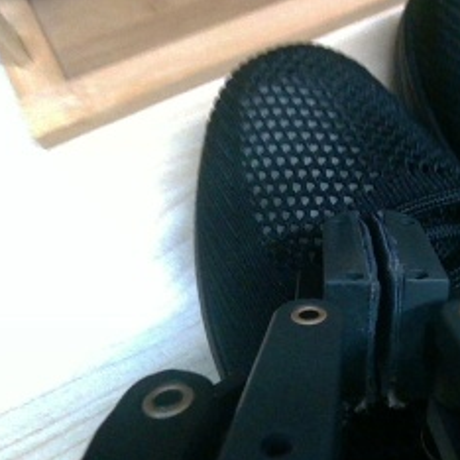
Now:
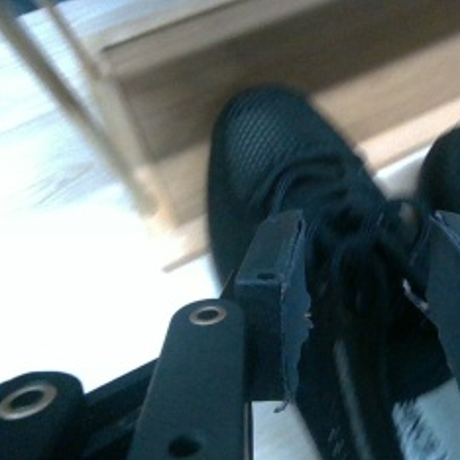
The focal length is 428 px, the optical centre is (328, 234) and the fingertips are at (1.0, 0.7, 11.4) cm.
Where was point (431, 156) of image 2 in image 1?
[414, 7]
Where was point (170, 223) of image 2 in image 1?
[50, 78]
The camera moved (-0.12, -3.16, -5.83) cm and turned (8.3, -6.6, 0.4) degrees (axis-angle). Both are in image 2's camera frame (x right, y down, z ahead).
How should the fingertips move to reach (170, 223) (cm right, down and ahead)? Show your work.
Same point in image 1: (50, 78)
Lens distortion: small
Corrected for the turn = (50, 78) rotated by (-8.3, 6.6, -0.4) degrees = (124, 154)
Disparity in y = 154 − 223 = -69 px
Pixels from centre = 154 − 234 = -80 px
Depth = (focal length × move down − pixels from centre × move ahead) ÷ disparity = (428 × (-3.16) − (-80) × (-5.83)) ÷ (-69) = (-1352.48 − 466.4) ÷ (-69) = -1818.88 ÷ (-69) = 26.4 cm
Right of the camera = (x − centre x) × depth ÷ focal length = (170 − 328) × 26.4 ÷ 428 = -9.7 cm
Down from the camera = (y − centre y) × depth ÷ focal length = (223 − 234) × 26.4 ÷ 428 = -0.7 cm
From the fingertips = (right, down, depth) − fingertips = (-9.7, -0.7, 26.4) − (1.0, 0.7, 11.4) = (-10.7, -1.4, 15.0) cm
Between the fingers? no
